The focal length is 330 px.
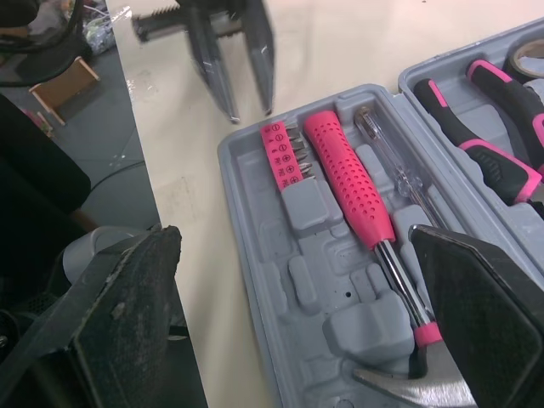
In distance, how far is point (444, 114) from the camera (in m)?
0.201

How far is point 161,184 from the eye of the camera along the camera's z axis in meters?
0.248

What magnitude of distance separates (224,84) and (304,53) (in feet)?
0.447

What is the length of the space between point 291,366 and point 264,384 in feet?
0.068

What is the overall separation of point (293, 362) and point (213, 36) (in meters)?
0.176

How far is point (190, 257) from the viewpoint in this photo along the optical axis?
20.8 centimetres

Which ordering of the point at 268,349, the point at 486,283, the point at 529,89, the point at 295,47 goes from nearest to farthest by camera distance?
the point at 486,283, the point at 268,349, the point at 529,89, the point at 295,47

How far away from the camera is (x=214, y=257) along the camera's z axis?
0.669ft

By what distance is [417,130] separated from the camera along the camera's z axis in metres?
0.198

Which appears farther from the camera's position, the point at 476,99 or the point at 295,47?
the point at 295,47

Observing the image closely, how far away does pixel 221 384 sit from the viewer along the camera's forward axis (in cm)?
16.5

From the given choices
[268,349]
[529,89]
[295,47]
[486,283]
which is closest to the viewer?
[486,283]

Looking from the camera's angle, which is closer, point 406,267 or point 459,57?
point 406,267

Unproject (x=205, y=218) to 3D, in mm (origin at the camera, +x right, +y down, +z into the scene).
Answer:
(-45, 8, 222)

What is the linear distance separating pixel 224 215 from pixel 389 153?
0.364 ft

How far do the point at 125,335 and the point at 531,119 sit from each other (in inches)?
8.88

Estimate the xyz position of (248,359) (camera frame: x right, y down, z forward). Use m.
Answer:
(-0.012, 0.078, 0.168)

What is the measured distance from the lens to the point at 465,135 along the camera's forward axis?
0.191 m

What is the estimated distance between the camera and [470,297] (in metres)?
0.071

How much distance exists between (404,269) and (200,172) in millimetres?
154

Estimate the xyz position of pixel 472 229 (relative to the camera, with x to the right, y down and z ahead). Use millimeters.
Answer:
(98, 12, 161)

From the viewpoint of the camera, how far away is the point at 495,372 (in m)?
0.063

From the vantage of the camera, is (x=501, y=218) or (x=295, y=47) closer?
(x=501, y=218)
